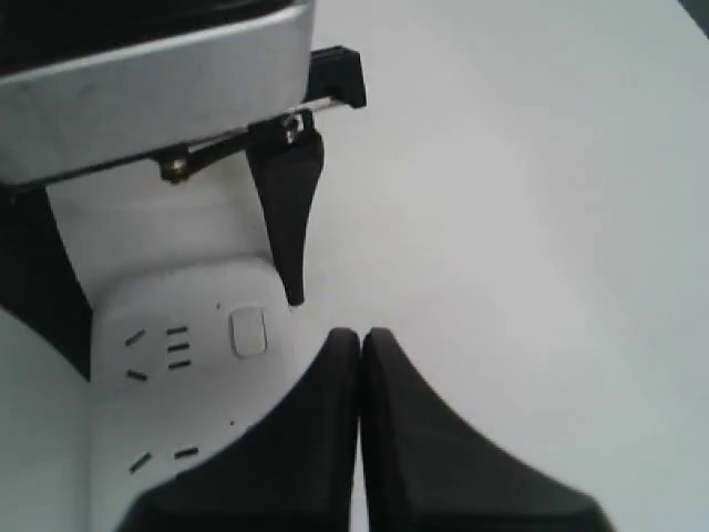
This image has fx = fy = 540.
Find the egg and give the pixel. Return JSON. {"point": null}
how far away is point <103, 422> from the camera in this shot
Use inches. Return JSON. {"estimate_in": 7.4}
